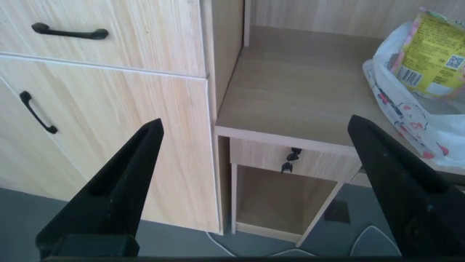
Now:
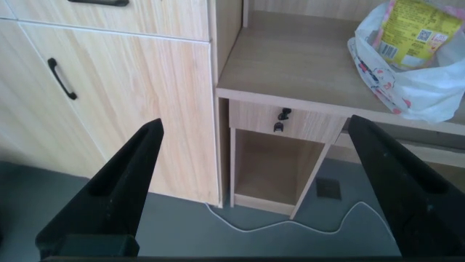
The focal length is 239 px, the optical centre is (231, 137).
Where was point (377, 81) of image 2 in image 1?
[401, 116]
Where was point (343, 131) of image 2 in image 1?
[360, 170]
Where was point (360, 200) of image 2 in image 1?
[370, 224]
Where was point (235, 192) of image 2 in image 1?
[237, 221]
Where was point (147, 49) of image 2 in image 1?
[133, 84]
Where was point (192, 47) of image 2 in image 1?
[186, 83]
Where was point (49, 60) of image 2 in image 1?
[22, 94]
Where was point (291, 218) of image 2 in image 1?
[298, 246]
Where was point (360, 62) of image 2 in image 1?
[380, 92]
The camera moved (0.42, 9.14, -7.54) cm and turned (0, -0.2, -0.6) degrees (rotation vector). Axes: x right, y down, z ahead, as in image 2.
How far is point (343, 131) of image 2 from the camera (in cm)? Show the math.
Match in image 1: (360, 170)
Lens distortion: small
With the camera's turn undone = (360, 170) rotated by (0, 0.2, 0.6) degrees = (361, 171)
Parallax in y = 171 - 131 = 40 px
Pixels from centre = 171 - 137 = 34 px
Depth = (focal length · move down - pixels from centre · move ahead) / parallax = (239 · 9.14 - 34 · (-7.54)) / 40 = (2184.46 - (-256.36)) / 40 = 2440.82 / 40 = 61.0 cm
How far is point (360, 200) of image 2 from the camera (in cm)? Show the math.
Match in image 1: (370, 224)
Lens distortion: small
With the camera's turn undone = (370, 224) rotated by (0, 0.2, 0.6) degrees = (370, 226)
Parallax in y = 226 - 200 = 26 px
Pixels from centre = 226 - 137 = 89 px
Depth = (focal length · move down - pixels from centre · move ahead) / parallax = (239 · 9.14 - 89 · (-7.54)) / 26 = (2184.46 - (-671.06)) / 26 = 2855.52 / 26 = 109.8 cm
